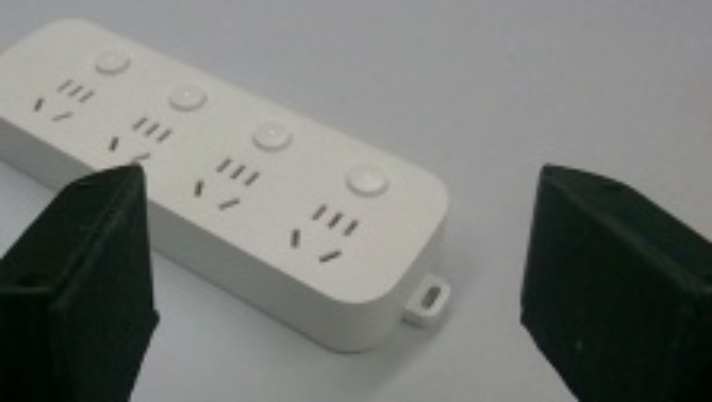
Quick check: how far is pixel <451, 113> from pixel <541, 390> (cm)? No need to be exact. 14 cm
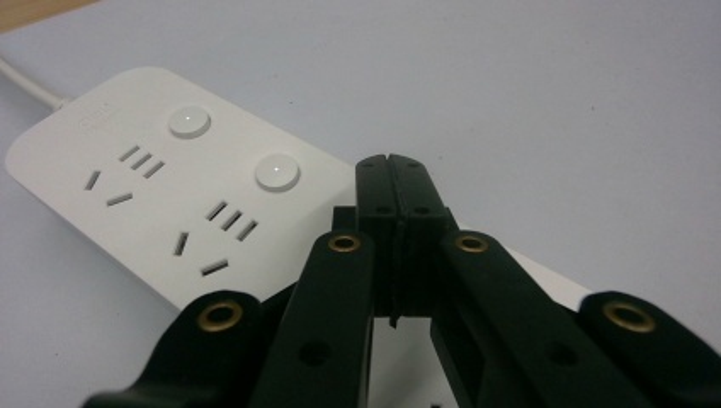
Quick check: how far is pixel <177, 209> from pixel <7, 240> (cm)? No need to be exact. 9 cm
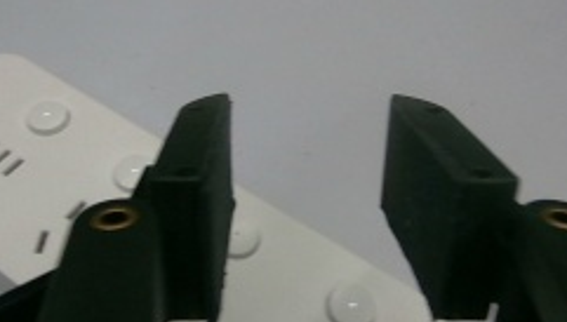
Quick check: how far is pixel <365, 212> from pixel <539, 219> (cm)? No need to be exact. 14 cm
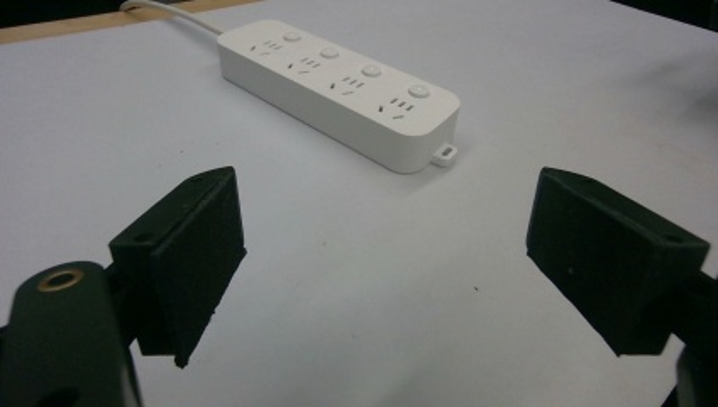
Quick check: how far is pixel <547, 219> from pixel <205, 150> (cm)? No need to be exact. 22 cm
